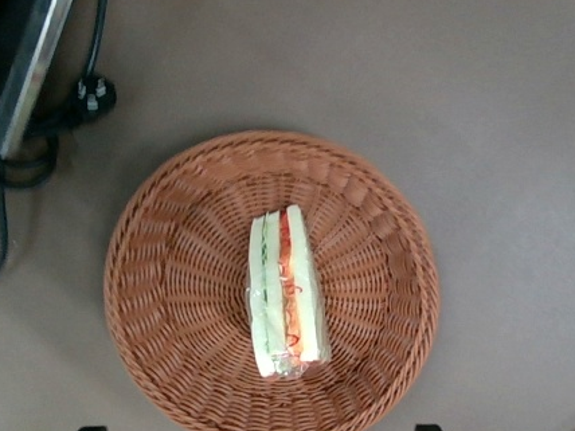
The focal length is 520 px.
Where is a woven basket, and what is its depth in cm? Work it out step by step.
Location: (178, 259)
Endpoints: (105, 292), (437, 292)
Size in the image = 437 - 105 = 332 px
Physical size: about 28.9 cm
Distance from the camera = focal length * physical size / size in the image = 520 * 28.9 / 332 = 45.3 cm
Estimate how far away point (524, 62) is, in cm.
46.6
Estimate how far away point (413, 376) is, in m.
0.465
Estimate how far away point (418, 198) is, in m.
0.491
